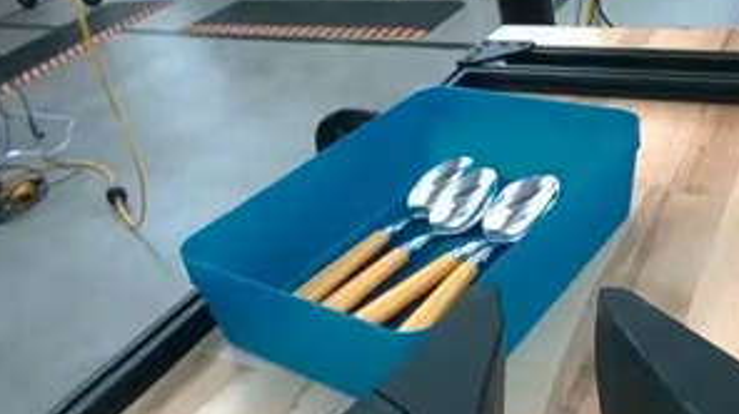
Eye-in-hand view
depth at point (x=21, y=51) ... 436.0 centimeters
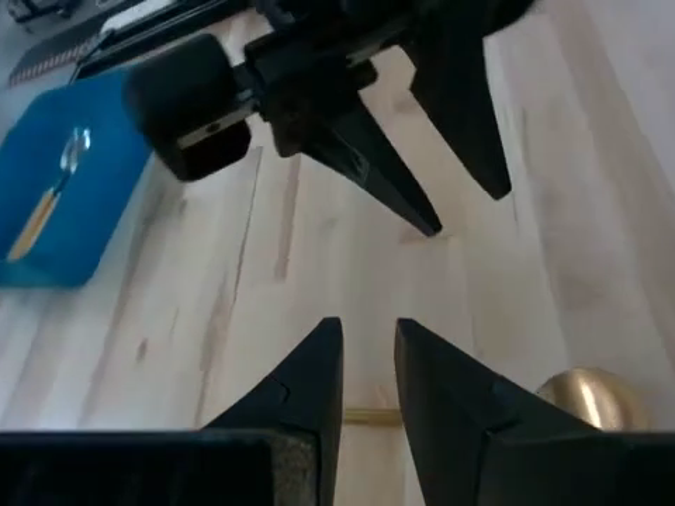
depth at point (x=307, y=231) ... 36.1 centimeters
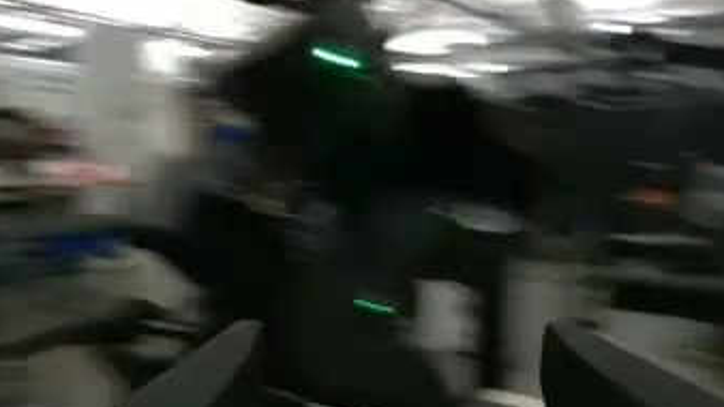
depth at point (x=101, y=393) ... 328.2 centimeters
